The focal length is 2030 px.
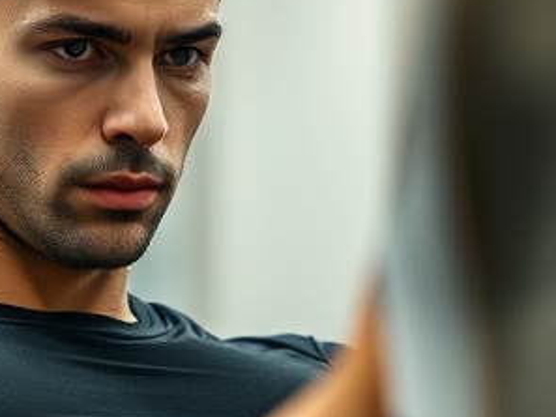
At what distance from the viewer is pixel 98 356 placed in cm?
147

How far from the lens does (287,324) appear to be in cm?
607

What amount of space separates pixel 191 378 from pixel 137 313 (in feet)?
0.40

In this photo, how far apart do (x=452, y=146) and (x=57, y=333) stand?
814mm

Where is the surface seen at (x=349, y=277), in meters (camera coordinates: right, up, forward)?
(0.20, -0.20, 5.90)

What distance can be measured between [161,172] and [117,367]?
0.15 m

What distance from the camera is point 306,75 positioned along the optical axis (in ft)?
19.6

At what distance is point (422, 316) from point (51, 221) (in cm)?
76

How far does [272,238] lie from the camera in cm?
607

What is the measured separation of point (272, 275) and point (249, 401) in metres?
4.55

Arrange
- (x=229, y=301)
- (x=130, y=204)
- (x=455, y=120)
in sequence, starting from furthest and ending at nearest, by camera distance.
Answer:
(x=229, y=301) > (x=130, y=204) > (x=455, y=120)

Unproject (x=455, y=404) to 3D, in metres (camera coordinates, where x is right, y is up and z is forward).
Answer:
(0.06, -0.07, 0.71)

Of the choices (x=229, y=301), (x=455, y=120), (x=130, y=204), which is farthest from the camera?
(x=229, y=301)

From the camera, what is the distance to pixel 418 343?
0.71 m

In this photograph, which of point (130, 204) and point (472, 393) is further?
point (130, 204)

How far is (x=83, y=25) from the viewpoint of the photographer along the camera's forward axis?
4.57ft

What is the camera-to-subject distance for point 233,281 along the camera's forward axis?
6170 mm

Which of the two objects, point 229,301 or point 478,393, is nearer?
point 478,393

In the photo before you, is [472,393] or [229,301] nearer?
[472,393]

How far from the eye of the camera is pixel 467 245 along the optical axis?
2.33ft

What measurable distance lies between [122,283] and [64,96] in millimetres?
217

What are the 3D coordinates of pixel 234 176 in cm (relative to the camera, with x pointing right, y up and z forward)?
(-13, 10, 617)

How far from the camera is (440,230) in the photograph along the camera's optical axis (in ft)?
2.33
